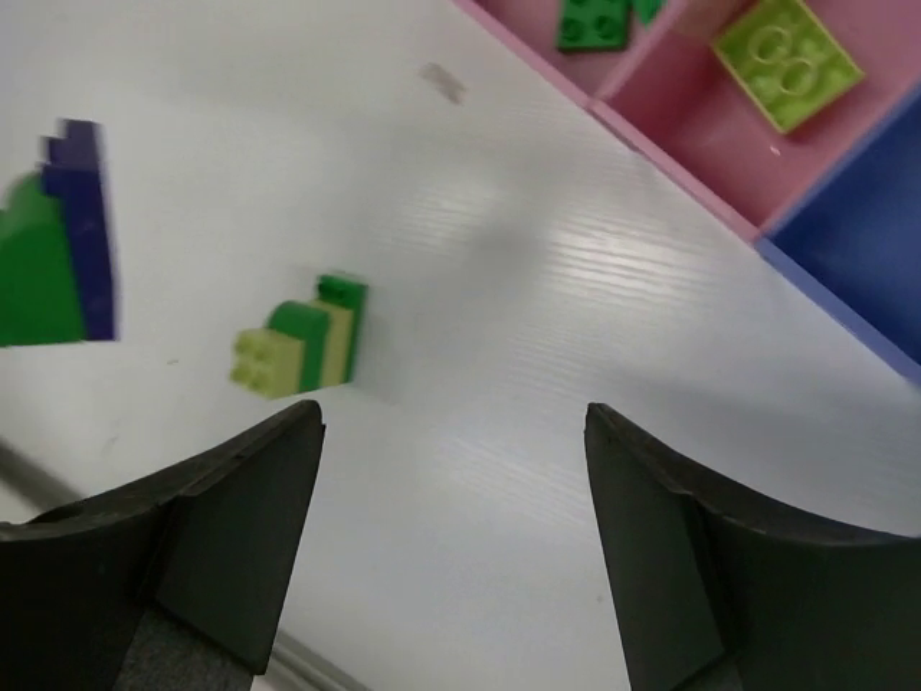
[request] After spinning the image a half circle, would the dark blue bin located at (x=849, y=245) lie left or right of centre?
1) left
2) right
[reply] 1)
[request] A vertical line starts at the photo's centre and slides sideways. To reach a side edge without ever crossing the small green brick located at (x=779, y=51), which way should it slide, right or left?
1) right
2) left
[reply] 2)
